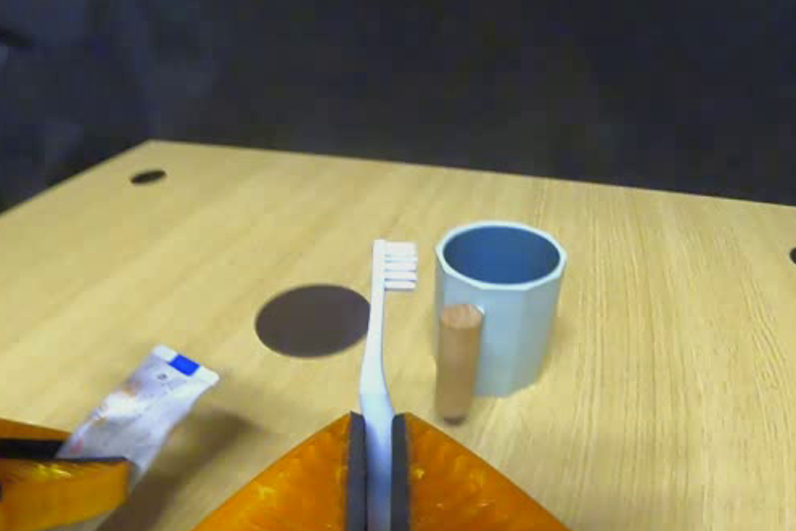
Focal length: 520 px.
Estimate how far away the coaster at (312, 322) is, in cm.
41.4
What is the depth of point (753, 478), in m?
0.194
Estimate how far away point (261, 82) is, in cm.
69.2
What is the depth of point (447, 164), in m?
0.668
